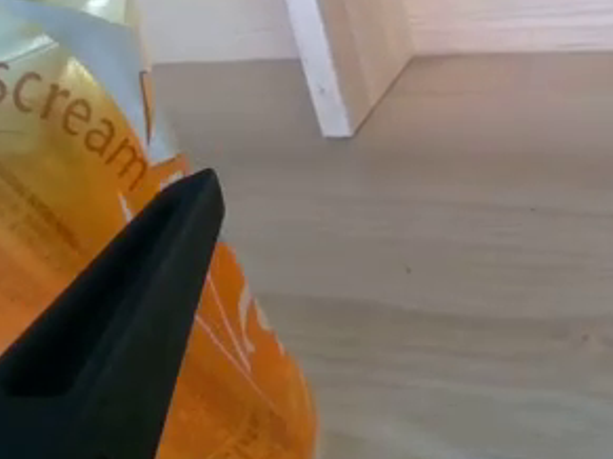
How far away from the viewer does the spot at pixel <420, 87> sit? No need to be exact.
395 mm.
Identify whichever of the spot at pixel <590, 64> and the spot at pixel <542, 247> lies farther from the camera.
The spot at pixel <590, 64>.
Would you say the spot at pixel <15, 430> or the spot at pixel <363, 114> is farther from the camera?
The spot at pixel <363, 114>.
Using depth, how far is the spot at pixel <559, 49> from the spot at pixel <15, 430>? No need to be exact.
382 mm.
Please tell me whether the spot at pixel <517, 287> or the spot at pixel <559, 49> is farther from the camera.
The spot at pixel <559, 49>.
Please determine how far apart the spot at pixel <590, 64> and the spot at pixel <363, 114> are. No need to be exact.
132 mm.
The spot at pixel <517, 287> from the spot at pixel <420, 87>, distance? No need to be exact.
185 mm.
